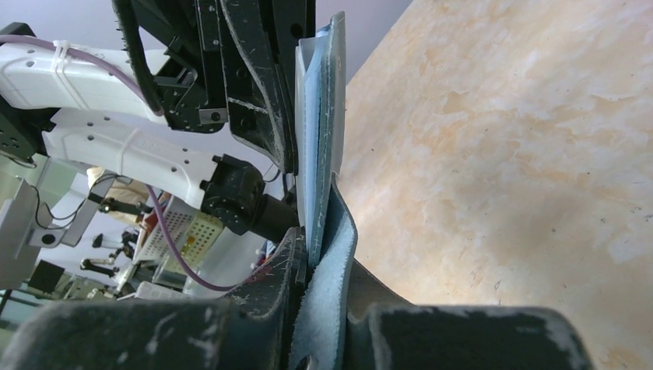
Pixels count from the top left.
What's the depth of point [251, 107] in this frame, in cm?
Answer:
20.4 cm.
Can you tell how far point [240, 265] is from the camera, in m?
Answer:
0.663 m.
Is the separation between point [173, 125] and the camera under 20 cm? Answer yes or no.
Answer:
No.
